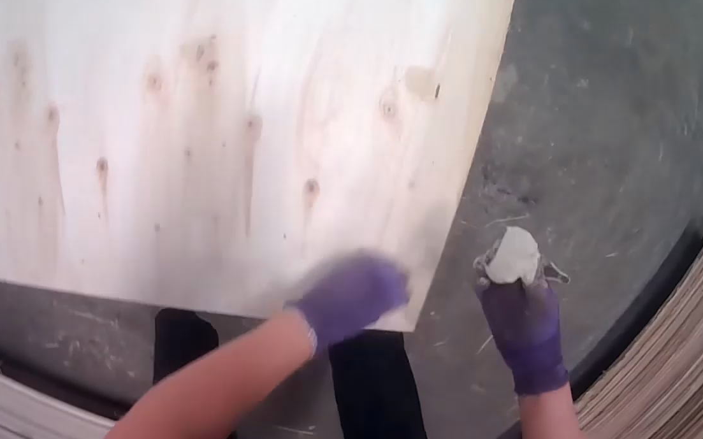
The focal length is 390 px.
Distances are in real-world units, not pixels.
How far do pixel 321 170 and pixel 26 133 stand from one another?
1.234 ft

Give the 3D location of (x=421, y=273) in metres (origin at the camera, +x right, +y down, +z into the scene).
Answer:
(0.092, 0.070, 0.505)

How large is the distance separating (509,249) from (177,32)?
383mm

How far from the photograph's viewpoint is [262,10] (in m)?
0.35

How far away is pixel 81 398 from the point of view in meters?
0.93

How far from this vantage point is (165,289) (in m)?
0.47

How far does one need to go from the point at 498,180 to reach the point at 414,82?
48.2 centimetres

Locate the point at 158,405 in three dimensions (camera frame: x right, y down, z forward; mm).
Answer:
(-140, 133, 237)

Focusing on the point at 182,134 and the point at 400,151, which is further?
the point at 400,151

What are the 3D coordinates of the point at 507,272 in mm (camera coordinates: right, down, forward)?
(142, 45, 333)

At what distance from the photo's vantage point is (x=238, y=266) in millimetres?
467

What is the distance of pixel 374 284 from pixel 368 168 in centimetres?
13.0

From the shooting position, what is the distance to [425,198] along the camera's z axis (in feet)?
1.52

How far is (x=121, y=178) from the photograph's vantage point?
396 mm

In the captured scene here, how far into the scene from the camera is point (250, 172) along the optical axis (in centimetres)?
41.8

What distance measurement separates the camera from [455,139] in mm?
434

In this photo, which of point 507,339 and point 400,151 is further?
point 400,151

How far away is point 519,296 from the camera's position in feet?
1.16

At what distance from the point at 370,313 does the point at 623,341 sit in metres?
1.25

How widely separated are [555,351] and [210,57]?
0.46m
